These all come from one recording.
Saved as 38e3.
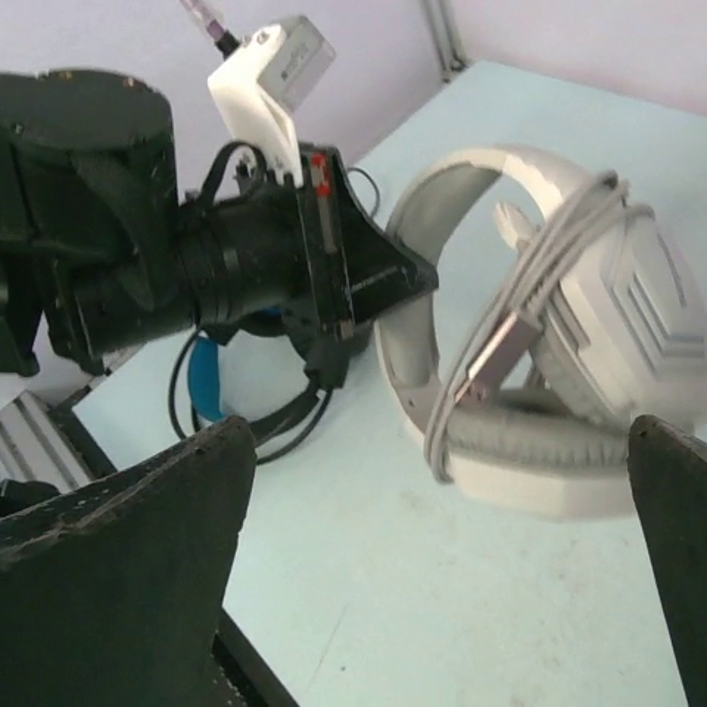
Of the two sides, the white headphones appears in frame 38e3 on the right.
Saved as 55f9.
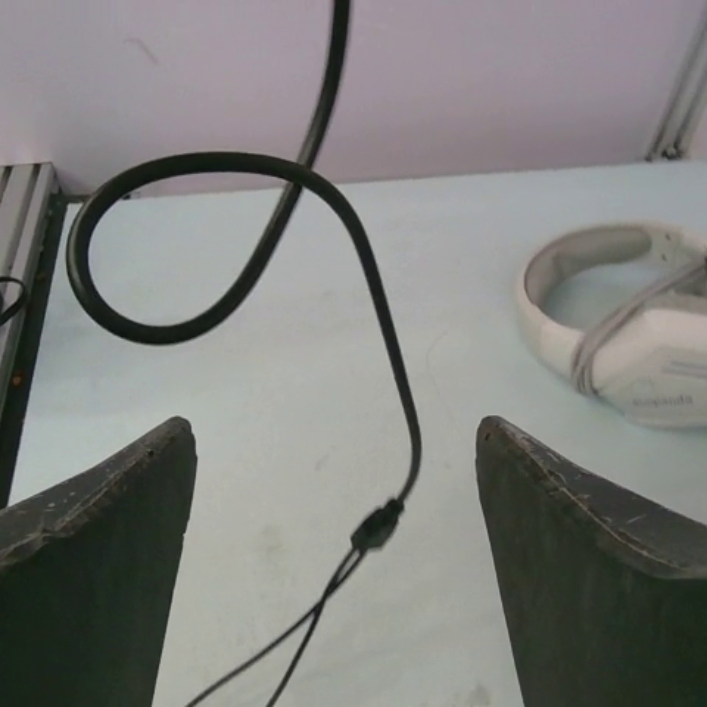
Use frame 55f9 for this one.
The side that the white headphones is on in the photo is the right.
